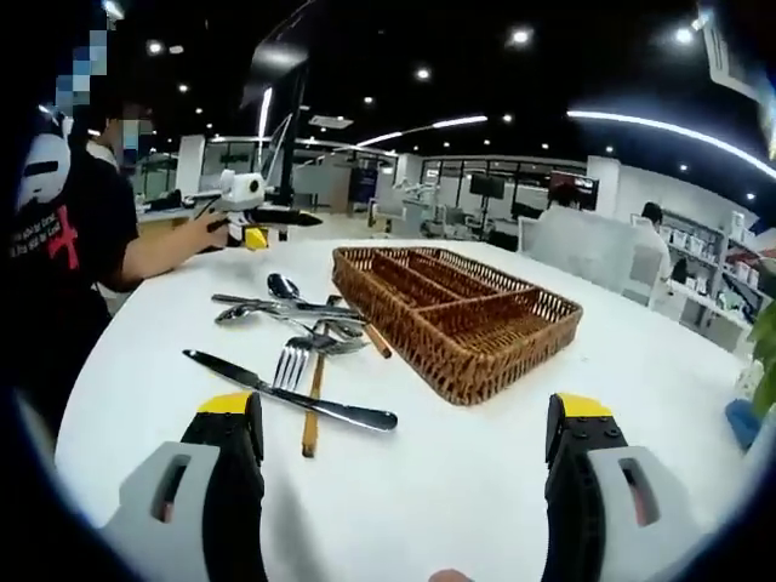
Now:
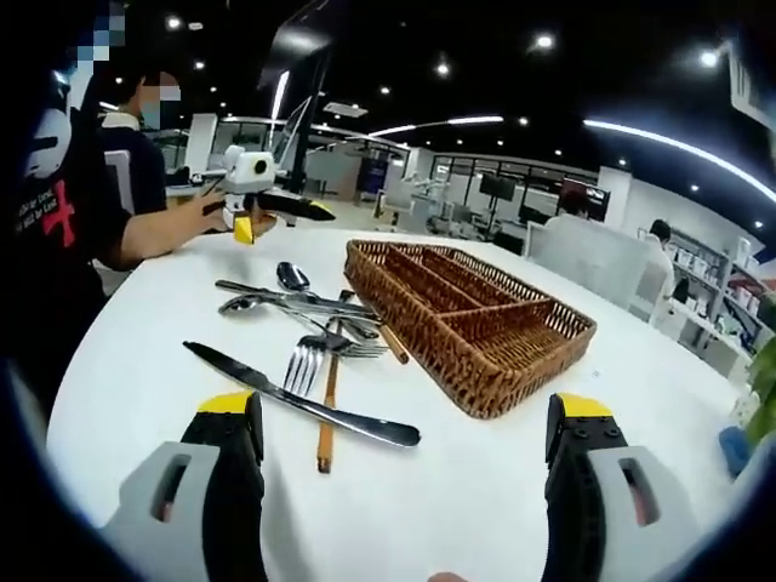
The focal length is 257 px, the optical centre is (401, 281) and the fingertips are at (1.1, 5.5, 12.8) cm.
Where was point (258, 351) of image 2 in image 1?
[251, 354]
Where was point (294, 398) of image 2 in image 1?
[282, 392]
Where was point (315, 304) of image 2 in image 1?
[304, 310]
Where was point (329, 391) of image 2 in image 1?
[314, 385]
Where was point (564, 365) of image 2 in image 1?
[549, 351]
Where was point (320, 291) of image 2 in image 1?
[309, 298]
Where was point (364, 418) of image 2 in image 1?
[346, 407]
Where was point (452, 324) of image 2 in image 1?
[431, 317]
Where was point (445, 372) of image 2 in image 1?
[425, 363]
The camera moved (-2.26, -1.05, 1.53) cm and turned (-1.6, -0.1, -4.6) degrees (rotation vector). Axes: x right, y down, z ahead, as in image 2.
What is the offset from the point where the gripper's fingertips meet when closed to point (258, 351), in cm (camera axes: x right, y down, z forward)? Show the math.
Same point in image 1: (251, 354)
Lens distortion: significant, but it mostly cancels in the depth
Corrected for the turn = (251, 354) rotated by (1.6, 0.1, 4.6) degrees = (248, 334)
Disparity in y = 334 - 351 = -17 px
Pixels from centre = 334 - 281 = 53 px
Depth = (focal length * move down - pixels from centre * move ahead) / disparity = (257 * (-1.05) - 53 * 1.53) / (-17) = (-269.85 - 81.09) / (-17) = -350.94 / (-17) = 20.6 cm
Right of the camera ≈ -13.3 cm
Down from the camera ≈ 6.5 cm
From the fingertips = (right, down, depth) - fingertips = (-13.3, 6.5, 20.6) - (1.1, 5.5, 12.8) = (-14.4, 1.0, 7.8) cm
Between the fingers? no
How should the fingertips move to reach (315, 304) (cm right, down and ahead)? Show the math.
Same point in image 1: (304, 310)
Lens distortion: too large to triangulate
Depth ≈ 29.2 cm
Right of the camera ≈ -10.2 cm
Down from the camera ≈ 2.8 cm
From the fingertips = (right, down, depth) - fingertips = (-10.2, 2.8, 29.2) - (1.1, 5.5, 12.8) = (-11.3, -2.7, 16.4) cm
Between the fingers? no
